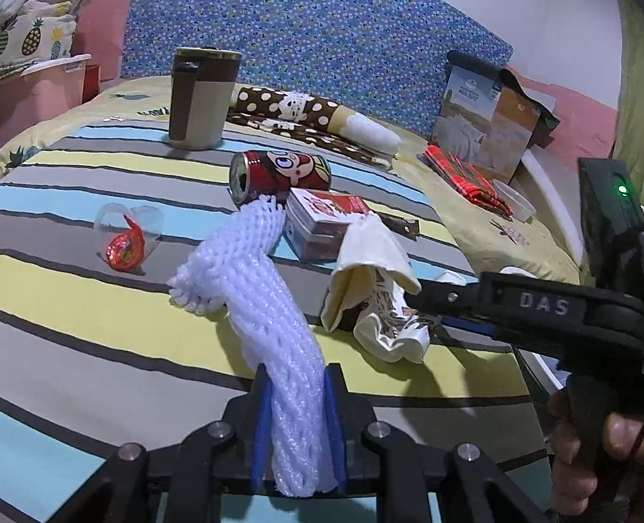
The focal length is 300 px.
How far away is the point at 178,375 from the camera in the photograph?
0.414ft

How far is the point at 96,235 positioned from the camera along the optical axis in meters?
0.177

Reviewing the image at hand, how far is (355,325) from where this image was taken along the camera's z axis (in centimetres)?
18.1

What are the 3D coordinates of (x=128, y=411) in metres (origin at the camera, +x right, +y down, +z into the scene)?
(-0.087, 0.066, 0.102)

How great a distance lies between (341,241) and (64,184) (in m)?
0.281

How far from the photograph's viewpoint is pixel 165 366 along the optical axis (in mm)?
127

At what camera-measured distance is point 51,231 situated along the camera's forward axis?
0.533 feet

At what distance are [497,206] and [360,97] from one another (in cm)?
86.0

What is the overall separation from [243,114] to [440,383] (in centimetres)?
77.1

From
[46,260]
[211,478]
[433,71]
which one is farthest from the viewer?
[433,71]

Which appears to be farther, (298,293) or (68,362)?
(298,293)

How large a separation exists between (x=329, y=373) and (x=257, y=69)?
1.467m

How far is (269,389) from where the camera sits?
10.0 cm

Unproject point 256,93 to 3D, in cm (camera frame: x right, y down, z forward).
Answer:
(-16.1, -45.3, 69.3)

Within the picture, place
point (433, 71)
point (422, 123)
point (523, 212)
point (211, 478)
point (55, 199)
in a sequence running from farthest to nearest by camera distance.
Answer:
point (422, 123) → point (433, 71) → point (523, 212) → point (55, 199) → point (211, 478)

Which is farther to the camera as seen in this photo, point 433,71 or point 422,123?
point 422,123

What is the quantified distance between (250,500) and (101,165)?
13.56 inches

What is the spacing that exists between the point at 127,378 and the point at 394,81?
5.203 feet

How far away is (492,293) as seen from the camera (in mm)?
111

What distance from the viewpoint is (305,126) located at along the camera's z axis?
74.7 centimetres

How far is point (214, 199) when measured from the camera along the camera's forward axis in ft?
0.851

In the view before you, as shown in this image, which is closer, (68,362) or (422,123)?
(68,362)

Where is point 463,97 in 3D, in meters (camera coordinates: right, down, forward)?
(0.670, -0.786, 1.140)
